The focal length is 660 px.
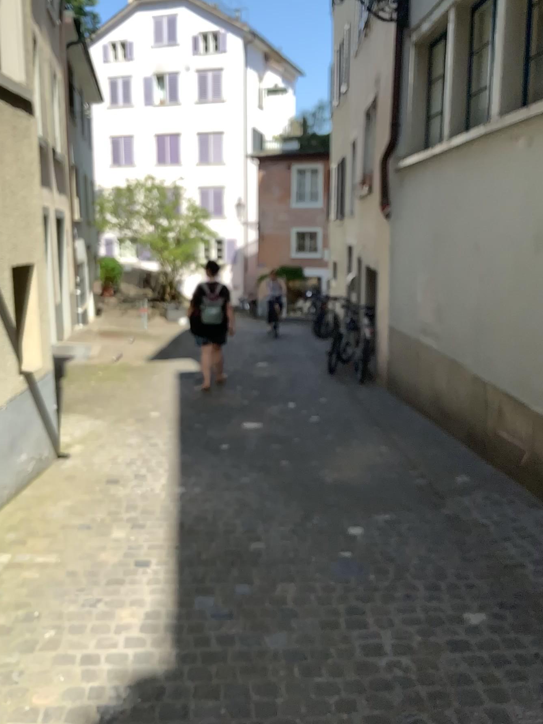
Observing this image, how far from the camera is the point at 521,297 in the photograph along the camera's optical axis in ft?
14.2

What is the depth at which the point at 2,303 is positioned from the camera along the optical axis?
3.99m

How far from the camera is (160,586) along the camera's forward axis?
3.05 meters

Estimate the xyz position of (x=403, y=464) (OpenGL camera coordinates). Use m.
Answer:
(0.99, -0.77, -4.96)

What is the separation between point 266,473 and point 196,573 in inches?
65.2

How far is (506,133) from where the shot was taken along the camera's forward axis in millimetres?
4398

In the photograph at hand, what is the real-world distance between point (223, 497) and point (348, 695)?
6.78 ft

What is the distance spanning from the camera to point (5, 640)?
2.59m

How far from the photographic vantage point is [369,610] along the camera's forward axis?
2864 mm

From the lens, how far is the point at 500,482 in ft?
14.4

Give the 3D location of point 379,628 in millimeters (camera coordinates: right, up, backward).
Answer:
(442, -1097, -2721)

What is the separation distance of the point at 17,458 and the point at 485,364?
3.35m

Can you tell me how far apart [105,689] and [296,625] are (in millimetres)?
804

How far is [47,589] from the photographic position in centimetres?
301

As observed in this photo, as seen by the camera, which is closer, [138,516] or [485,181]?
[138,516]

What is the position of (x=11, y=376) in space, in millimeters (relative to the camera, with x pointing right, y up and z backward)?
(-1639, -90, -4125)

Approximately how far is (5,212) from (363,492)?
2.98 m

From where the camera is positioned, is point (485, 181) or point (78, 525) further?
point (485, 181)

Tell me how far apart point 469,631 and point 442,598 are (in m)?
0.27

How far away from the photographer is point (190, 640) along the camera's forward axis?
261 cm
